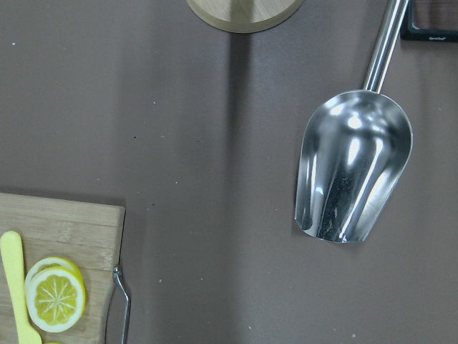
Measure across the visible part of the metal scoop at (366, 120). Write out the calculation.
Actual size ≈ 8.5 cm
Endpoints: (326, 102), (412, 142)
Size in the image = √((412 − 326)² + (142 − 102)²) = 95 px
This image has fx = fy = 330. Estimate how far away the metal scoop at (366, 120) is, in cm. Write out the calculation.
Distance from the camera = focal length × actual size ÷ size in the image = 330 × 8.5 ÷ 95 = 29.5 cm
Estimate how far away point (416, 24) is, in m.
0.341
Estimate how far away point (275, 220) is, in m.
0.345
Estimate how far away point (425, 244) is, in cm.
33.3
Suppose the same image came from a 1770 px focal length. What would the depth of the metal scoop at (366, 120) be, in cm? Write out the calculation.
Distance from the camera = focal length × actual size ÷ size in the image = 1770 × 8.5 ÷ 95 = 158.4 cm
